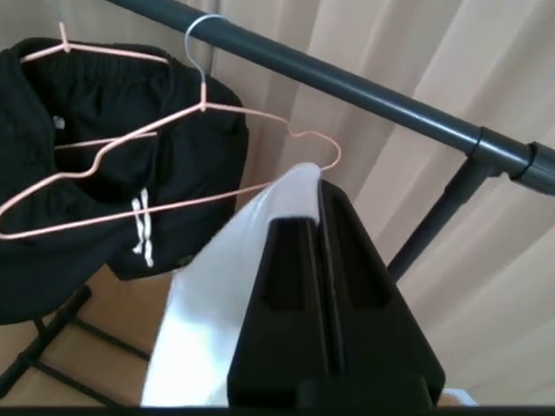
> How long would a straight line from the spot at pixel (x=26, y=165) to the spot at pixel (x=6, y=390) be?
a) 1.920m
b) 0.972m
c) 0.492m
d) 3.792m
b) 0.972m
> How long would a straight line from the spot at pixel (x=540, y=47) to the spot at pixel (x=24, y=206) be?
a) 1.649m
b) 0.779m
b) 0.779m
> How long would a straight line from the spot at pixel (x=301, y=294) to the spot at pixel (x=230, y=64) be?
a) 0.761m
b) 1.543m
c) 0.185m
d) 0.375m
a) 0.761m
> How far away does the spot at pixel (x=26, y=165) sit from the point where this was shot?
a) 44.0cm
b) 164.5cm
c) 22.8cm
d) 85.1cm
a) 44.0cm
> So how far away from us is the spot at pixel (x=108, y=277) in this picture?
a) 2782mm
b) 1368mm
b) 1368mm
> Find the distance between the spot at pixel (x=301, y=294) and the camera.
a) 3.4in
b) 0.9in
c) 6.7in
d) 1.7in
a) 3.4in
